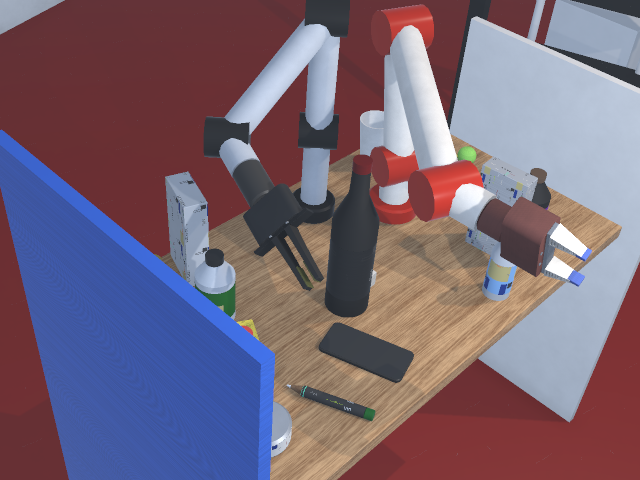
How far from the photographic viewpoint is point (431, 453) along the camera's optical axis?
2.138 m

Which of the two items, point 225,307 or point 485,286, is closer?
point 225,307

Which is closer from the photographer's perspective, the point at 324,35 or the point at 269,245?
the point at 269,245

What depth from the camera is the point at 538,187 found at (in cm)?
151.1

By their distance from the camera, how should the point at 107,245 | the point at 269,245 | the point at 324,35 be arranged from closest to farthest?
the point at 107,245
the point at 269,245
the point at 324,35

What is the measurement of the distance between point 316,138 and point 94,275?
21.52 inches

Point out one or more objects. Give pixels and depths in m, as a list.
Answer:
- phone [366, 352]: 1.347 m
- marker [334, 402]: 1.257 m

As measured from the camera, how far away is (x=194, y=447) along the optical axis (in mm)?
1087

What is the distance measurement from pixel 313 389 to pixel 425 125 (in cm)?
43.9

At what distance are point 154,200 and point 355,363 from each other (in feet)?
5.511

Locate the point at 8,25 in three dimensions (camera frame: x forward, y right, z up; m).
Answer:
(3.695, -1.386, 0.954)

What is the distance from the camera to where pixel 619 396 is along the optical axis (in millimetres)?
2322

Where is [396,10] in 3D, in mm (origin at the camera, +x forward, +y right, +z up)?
(1420, 131, 392)

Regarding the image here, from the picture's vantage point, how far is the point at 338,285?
1373 millimetres

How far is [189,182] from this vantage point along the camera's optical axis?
1.382 meters

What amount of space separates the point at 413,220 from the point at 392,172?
0.138m

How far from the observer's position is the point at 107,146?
3076mm

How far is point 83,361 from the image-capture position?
4.137ft
